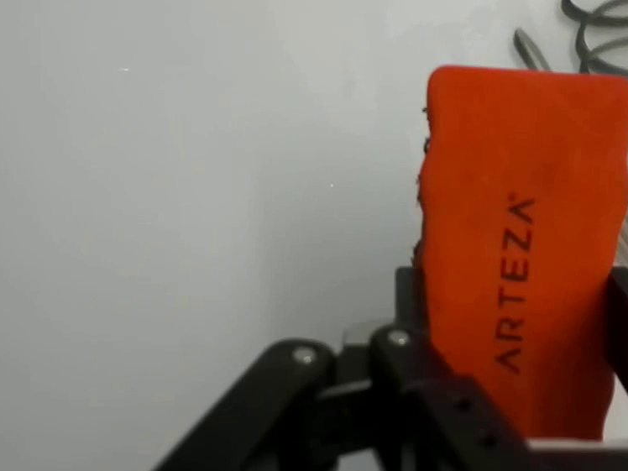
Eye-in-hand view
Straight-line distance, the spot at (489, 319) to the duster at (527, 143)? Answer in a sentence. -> It comes to 1.8 in.
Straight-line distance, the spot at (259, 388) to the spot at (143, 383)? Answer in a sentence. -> It comes to 9.7 in.
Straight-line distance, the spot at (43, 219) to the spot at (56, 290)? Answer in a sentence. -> It comes to 1.8 in.
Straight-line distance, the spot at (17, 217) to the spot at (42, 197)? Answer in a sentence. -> It comes to 0.7 in.
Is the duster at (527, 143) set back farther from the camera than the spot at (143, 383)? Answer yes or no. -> no
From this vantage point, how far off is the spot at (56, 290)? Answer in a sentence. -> It's roughly 14.6 in from the lens.
